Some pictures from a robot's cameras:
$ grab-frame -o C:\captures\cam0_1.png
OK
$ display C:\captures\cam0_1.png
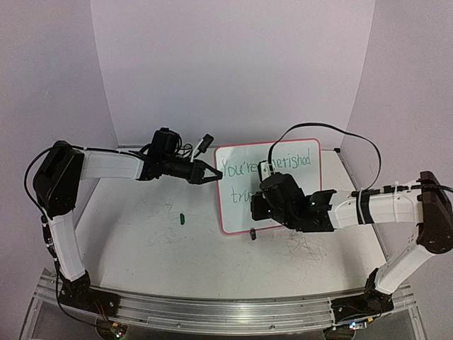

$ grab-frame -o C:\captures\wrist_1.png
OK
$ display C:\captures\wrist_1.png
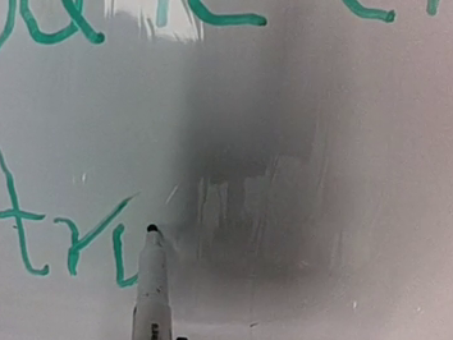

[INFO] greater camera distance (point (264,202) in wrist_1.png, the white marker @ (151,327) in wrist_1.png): point (264,202) in wrist_1.png
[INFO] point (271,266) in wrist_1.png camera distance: 14.4 cm
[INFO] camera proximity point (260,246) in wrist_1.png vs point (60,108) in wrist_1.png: point (60,108) in wrist_1.png
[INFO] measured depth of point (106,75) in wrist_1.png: 11.5 cm
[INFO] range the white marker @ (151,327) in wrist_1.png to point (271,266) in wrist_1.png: 5.5 cm
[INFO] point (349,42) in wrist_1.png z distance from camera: 11.0 cm
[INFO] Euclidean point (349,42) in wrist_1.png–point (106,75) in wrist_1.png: 6.6 cm
